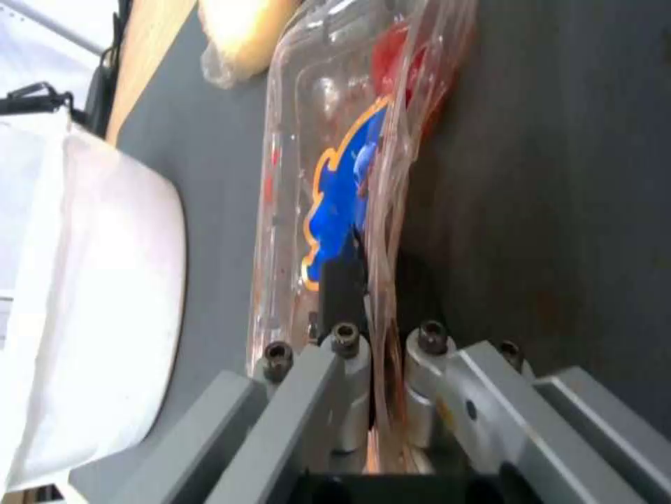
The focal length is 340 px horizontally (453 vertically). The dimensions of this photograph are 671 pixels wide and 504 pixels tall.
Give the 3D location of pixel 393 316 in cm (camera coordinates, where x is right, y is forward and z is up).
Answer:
(1.8, 10.6, -1.5)

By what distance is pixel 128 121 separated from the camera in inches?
19.92

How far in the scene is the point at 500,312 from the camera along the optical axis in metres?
0.112

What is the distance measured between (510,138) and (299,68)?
3.75 inches

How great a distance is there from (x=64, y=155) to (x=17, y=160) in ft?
2.577

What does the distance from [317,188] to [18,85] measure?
97.4cm

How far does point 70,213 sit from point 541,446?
264 mm

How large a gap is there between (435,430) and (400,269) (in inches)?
1.72

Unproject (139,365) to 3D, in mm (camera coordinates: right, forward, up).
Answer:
(-147, 249, -63)

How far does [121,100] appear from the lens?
56.9 cm

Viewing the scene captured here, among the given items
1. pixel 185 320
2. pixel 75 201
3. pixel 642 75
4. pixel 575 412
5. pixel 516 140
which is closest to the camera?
pixel 575 412

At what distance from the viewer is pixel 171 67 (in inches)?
15.47

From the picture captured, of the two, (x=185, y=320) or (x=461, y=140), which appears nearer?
(x=461, y=140)

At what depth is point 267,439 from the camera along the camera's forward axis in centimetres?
6.3

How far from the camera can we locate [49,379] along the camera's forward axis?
202 millimetres

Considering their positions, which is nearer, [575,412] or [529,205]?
[575,412]

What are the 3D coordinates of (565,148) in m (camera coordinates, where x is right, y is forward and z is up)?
(0.071, 0.105, 0.024)

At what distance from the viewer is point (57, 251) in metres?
0.204

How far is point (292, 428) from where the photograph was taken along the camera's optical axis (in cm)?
6.5

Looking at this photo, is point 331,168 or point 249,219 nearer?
point 331,168

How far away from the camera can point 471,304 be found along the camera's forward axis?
118 millimetres

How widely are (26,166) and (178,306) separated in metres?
0.807

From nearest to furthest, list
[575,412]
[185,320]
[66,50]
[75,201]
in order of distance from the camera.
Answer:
[575,412] → [75,201] → [185,320] → [66,50]
